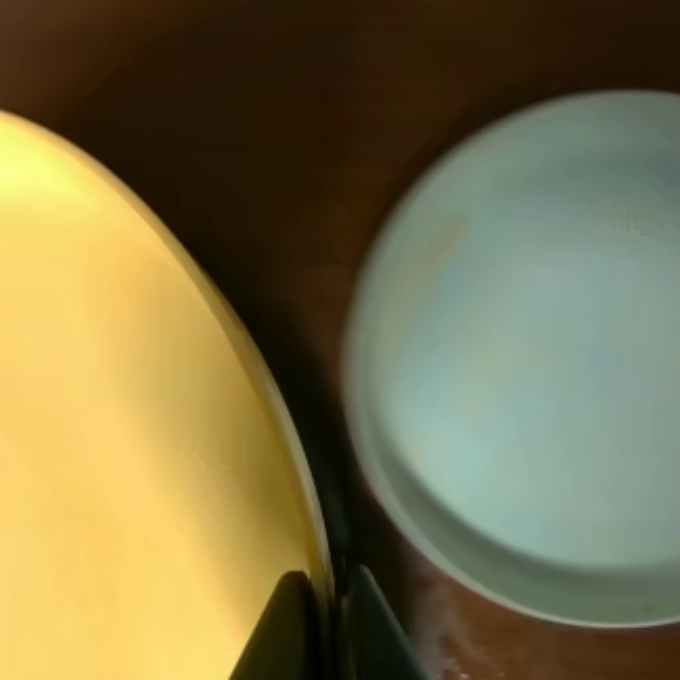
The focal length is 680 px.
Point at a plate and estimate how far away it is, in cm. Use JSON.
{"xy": [622, 375], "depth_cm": 24.5}
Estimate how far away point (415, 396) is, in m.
0.248
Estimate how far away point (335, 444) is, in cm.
25.8
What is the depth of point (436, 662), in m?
0.264
